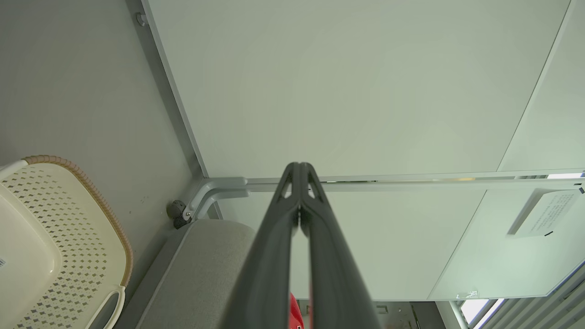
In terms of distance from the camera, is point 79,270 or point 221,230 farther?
point 221,230

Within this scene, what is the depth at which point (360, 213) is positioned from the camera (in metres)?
0.993

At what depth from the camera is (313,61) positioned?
65.4 cm

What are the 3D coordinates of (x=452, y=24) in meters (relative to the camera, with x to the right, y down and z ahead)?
(0.422, -0.351, 0.574)

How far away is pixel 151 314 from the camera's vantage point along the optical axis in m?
0.500

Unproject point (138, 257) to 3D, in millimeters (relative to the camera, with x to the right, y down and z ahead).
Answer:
(-449, 293, 636)

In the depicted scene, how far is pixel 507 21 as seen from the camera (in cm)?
55.6

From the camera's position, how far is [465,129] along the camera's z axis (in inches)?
29.20

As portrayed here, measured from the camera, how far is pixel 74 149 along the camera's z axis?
468mm

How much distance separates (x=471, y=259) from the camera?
113.8cm

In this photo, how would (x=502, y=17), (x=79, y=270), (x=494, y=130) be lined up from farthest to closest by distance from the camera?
(x=494, y=130), (x=502, y=17), (x=79, y=270)

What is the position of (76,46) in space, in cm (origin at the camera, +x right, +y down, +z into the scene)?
(-48.2, -24.7, 47.2)

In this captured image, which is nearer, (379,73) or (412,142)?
(379,73)

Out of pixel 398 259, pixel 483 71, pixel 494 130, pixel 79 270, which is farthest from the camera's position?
pixel 398 259

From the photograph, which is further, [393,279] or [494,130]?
[393,279]

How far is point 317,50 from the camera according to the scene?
637mm

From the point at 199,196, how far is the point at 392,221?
2.746ft

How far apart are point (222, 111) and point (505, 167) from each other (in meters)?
1.057

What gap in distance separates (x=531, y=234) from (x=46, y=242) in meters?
1.732

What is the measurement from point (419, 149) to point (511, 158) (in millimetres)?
350

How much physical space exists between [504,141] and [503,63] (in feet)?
0.957

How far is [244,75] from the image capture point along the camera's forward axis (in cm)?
68.7

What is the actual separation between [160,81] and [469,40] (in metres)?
0.947
